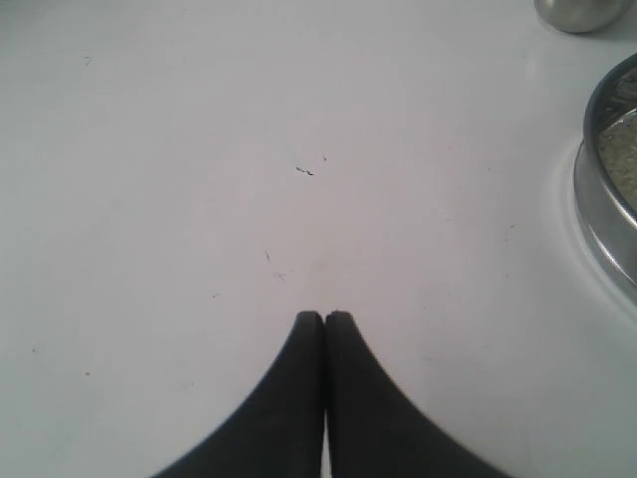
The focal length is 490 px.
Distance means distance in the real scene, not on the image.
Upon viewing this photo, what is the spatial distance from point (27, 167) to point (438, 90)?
0.981 ft

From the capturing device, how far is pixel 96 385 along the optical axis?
0.237m

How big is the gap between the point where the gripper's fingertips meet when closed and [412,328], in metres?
0.125

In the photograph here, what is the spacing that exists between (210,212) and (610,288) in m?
0.219

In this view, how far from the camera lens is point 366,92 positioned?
0.363m

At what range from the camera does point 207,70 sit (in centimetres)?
40.8

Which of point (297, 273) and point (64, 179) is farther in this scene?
point (64, 179)

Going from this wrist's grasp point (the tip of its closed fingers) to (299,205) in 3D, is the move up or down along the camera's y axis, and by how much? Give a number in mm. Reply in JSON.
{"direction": "up", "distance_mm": 39}

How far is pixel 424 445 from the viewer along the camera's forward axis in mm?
66

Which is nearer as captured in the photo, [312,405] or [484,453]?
[312,405]

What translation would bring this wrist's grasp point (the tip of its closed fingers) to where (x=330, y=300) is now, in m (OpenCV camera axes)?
(0.006, 0.011, 0.131)

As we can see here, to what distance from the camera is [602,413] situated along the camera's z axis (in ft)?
0.660

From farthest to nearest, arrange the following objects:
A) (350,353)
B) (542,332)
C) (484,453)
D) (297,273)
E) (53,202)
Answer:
(53,202)
(297,273)
(542,332)
(484,453)
(350,353)

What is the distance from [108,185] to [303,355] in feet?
0.907

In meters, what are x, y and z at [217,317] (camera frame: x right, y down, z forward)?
(-0.051, 0.052, 0.253)

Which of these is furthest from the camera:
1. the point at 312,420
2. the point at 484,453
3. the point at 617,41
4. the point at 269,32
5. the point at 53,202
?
the point at 269,32

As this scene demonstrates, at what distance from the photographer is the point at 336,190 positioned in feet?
0.988

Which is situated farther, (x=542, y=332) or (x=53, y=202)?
(x=53, y=202)

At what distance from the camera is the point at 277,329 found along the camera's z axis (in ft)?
0.800

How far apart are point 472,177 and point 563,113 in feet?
0.284

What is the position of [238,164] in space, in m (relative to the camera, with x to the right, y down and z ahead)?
(-0.052, -0.035, 0.328)

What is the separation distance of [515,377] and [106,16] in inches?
19.03

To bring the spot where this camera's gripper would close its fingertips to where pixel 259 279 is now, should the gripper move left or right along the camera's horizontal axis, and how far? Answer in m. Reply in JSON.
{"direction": "left", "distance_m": 0.033}

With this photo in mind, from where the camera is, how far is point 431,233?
27.1 centimetres

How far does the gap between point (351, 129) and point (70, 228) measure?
0.192 meters

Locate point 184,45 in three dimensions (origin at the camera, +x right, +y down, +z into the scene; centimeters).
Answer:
(-11.7, -15.2, 43.7)

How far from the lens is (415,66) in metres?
0.377
